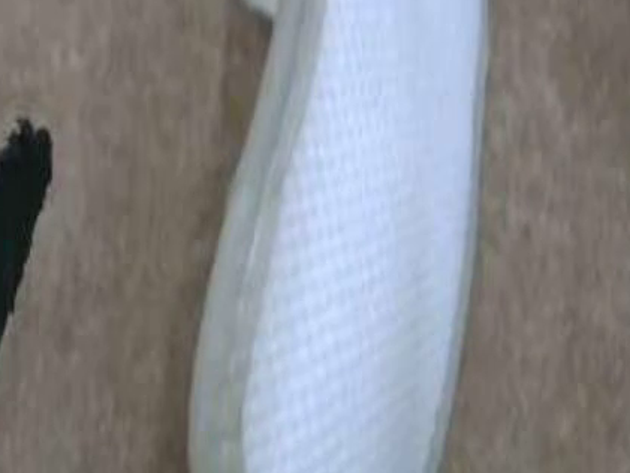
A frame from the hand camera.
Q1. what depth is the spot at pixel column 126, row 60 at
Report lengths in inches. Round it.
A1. About 8 in.

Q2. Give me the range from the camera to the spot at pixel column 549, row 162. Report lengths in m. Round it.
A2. About 0.26 m.

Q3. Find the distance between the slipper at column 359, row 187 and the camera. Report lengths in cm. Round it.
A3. About 18 cm.

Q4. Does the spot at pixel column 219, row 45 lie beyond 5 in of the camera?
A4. Yes.

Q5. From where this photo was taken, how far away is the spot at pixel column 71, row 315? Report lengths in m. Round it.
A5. About 0.18 m.

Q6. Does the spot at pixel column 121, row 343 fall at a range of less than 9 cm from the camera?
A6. No.

